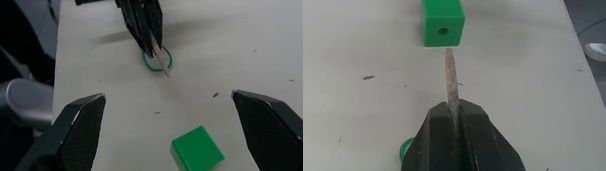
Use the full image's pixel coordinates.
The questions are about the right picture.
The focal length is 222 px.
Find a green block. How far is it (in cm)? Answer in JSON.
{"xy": [443, 19], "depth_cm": 15.1}
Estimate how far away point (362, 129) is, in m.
0.126
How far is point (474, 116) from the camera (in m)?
0.076
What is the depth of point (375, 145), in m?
0.121
